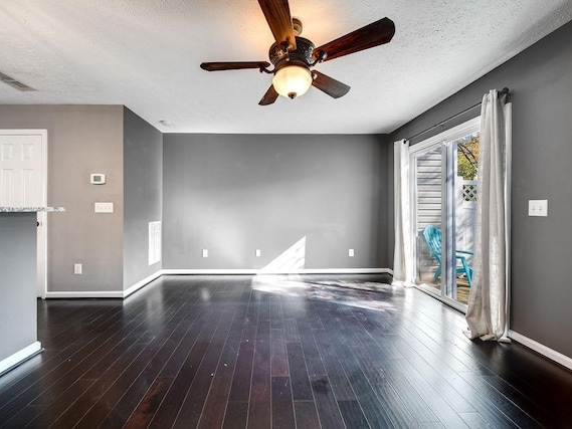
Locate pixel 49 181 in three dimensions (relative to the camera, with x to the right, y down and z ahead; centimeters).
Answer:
(-301, -42, 370)

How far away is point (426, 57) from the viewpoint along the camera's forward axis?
8.85ft

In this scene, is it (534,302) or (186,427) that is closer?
(186,427)

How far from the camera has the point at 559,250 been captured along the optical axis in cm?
234

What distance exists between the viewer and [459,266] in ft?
13.0

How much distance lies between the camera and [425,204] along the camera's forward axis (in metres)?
4.42

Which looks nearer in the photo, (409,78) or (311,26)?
(311,26)

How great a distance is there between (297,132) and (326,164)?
75 centimetres

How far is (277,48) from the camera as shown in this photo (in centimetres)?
192

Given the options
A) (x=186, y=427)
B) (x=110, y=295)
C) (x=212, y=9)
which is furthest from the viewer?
(x=110, y=295)

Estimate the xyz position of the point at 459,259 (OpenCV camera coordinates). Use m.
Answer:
(2.20, 0.57, 3.94)

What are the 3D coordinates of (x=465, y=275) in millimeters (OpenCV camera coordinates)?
(2335, 800, 4048)

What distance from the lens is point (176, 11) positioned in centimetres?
200

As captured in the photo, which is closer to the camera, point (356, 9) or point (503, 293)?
point (356, 9)

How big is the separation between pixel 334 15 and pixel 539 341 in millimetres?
2927

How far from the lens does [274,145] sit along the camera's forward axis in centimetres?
528

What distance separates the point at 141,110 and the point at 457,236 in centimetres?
435

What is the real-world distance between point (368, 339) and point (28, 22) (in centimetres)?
359

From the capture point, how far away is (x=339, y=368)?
216 centimetres

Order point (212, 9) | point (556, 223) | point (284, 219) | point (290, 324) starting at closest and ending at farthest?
point (212, 9) → point (556, 223) → point (290, 324) → point (284, 219)

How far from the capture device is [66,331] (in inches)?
108

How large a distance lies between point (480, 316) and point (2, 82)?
5261mm

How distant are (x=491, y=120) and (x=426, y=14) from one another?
120 centimetres
